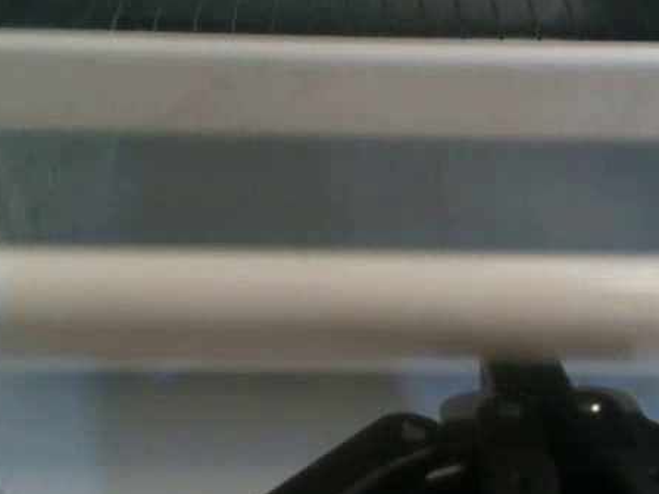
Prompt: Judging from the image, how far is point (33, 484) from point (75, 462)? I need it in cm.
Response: approx 1.9 centimeters

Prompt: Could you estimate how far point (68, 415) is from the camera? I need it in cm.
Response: 41.8 centimeters.

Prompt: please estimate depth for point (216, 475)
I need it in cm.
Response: Depth: 40.0 centimeters.

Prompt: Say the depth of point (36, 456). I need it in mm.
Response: Approximately 403 millimeters.

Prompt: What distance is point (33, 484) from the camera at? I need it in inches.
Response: Depth: 15.5 inches.

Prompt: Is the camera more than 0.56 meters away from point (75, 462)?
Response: No.

